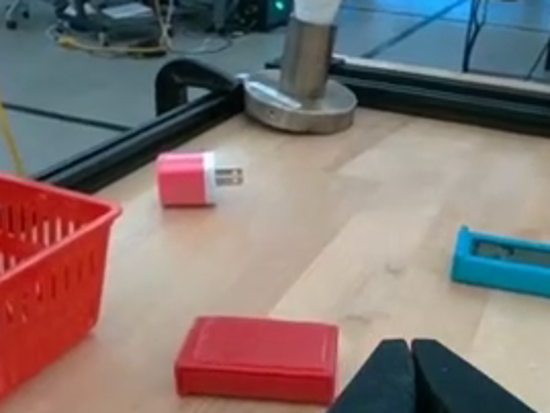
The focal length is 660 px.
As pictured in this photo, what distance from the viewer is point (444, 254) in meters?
0.355

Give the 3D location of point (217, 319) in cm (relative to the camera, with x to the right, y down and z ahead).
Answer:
(-2.3, 4.7, 27.3)

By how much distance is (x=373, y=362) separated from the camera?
0.307 ft

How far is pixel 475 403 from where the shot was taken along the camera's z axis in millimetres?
77

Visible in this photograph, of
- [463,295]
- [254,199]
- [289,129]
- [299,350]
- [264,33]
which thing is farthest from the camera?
[264,33]

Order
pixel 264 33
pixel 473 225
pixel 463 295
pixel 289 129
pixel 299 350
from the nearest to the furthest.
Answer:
pixel 299 350 → pixel 463 295 → pixel 473 225 → pixel 289 129 → pixel 264 33

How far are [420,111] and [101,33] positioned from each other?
3.453 m

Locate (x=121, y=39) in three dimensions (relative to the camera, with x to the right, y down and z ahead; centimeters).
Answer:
(-82.6, -90.6, 378.4)

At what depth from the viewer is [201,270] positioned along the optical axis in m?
0.343

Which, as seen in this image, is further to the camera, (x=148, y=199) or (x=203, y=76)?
(x=203, y=76)

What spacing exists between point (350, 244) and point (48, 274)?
0.171 m

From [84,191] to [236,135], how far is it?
138mm

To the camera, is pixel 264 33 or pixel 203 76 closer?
pixel 203 76

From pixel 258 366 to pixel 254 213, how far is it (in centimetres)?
16.3

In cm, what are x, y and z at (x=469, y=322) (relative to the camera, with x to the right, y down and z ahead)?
(9.1, 5.4, 29.9)

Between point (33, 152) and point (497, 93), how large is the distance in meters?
2.258

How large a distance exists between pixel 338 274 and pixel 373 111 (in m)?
0.278

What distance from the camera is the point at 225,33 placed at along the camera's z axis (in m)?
3.803

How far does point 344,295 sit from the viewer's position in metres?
0.320

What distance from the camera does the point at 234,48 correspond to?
3.602 m

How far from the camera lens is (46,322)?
0.854 feet

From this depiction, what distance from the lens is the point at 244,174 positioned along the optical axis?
0.453 metres

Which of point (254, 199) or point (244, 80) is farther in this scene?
point (244, 80)
